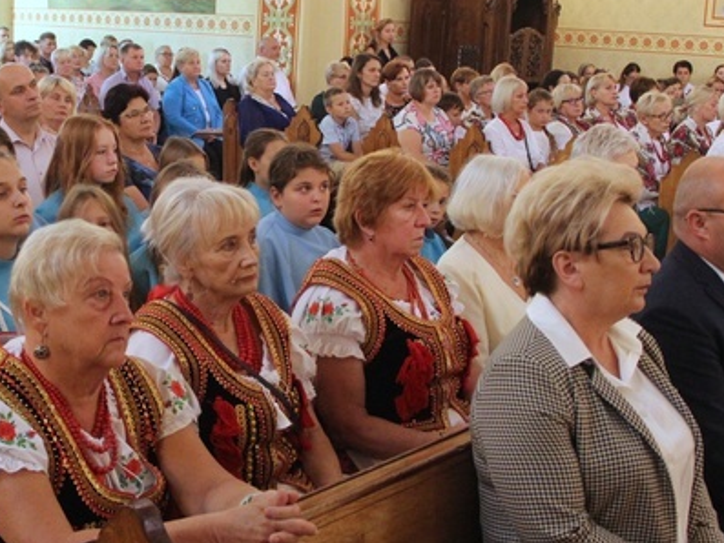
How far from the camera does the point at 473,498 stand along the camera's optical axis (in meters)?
2.58

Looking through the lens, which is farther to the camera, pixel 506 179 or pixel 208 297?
pixel 506 179

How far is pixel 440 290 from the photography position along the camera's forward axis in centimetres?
323

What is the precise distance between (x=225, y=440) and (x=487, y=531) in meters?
0.58

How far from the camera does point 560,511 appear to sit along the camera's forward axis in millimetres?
2181

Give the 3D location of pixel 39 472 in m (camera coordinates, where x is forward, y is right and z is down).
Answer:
(1.95, -0.54, 0.34)

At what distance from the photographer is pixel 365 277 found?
9.98 feet

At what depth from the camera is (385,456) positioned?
9.74 ft

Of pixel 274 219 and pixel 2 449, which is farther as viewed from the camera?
pixel 274 219

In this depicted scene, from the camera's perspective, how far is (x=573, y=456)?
2220 mm

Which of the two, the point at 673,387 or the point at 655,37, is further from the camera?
the point at 655,37

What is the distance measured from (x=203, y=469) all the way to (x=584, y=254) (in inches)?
33.8

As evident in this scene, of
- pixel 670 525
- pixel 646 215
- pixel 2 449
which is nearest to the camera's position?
pixel 2 449

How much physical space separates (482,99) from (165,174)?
594 cm

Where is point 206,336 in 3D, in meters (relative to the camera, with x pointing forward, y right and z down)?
(2.57, -0.34, 0.14)

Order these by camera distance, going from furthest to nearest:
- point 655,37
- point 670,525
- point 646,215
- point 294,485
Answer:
point 655,37 > point 646,215 > point 294,485 > point 670,525

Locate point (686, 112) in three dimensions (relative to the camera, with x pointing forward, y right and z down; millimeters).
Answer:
(9970, 2638, -1308)

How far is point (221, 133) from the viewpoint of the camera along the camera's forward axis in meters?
9.27

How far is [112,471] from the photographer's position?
83.5 inches

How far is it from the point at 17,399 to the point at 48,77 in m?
4.42

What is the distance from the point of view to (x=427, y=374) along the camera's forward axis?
3.05 meters

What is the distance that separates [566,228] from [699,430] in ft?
1.90

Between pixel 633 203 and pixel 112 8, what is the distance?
12.8 metres
